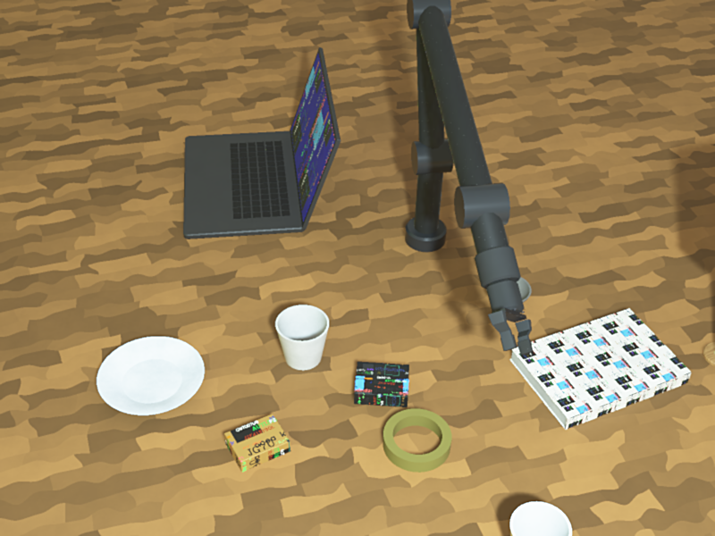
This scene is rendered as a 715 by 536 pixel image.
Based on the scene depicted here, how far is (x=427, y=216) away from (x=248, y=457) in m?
0.602

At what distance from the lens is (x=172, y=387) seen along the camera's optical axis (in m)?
1.575

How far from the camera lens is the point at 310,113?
1978mm

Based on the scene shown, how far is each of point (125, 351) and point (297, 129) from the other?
2.218ft

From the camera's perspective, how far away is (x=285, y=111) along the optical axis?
2.218 metres

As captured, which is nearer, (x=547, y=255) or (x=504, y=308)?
(x=504, y=308)

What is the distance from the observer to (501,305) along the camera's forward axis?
1.314 meters

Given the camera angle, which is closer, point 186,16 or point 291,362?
point 291,362

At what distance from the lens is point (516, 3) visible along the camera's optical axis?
2656 mm

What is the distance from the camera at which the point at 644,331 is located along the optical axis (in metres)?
1.662

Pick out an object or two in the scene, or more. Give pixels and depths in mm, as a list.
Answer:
- cup (302,330): 1642 mm

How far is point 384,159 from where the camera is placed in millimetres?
2081

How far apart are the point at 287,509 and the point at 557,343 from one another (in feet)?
1.784

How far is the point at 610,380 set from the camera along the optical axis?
1.576 metres

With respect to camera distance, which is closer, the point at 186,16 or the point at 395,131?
the point at 395,131

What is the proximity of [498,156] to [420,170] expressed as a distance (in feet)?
1.384

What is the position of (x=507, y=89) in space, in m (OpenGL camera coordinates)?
(0.357, 0.425, -2.309)

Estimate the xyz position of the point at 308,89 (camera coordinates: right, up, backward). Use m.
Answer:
(-0.102, 0.374, -2.030)
